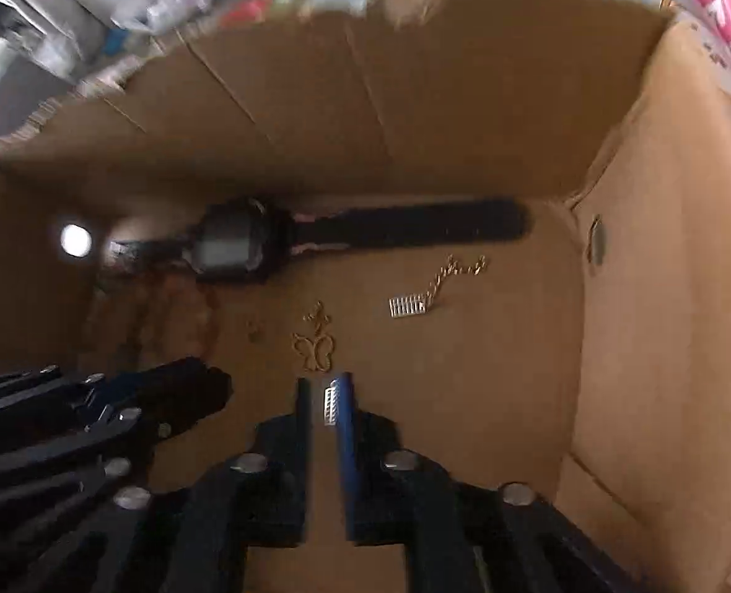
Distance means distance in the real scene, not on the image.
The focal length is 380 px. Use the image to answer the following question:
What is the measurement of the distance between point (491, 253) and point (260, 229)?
146mm

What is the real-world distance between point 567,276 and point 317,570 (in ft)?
0.796

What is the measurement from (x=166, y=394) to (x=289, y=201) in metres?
0.152

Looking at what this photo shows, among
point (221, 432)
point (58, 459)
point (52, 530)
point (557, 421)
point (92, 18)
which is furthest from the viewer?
point (92, 18)

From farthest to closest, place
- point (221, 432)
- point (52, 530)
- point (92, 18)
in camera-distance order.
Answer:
point (92, 18) > point (221, 432) > point (52, 530)

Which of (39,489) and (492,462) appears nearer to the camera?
(39,489)

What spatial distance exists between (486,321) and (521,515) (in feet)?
0.511

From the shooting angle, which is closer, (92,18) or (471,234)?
(471,234)

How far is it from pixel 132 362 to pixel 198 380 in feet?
0.399

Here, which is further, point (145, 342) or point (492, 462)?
point (145, 342)

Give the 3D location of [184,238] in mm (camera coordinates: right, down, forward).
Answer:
(-125, -41, 243)

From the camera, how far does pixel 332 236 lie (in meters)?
0.243

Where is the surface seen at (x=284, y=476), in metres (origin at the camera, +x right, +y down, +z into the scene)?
(-0.021, 0.048, 0.092)

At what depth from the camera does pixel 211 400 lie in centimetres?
17.6

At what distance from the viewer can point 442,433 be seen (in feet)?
0.703

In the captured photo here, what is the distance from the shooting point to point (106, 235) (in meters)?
0.262

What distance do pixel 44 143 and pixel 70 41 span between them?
174.5cm

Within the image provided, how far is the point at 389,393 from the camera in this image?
8.87 inches

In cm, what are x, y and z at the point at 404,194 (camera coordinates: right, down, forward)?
(2.6, -6.5, 23.9)

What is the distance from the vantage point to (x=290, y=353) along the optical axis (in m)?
0.241

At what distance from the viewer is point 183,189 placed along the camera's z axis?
0.736ft

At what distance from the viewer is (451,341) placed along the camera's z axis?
22.4 centimetres

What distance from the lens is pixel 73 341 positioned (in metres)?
0.241
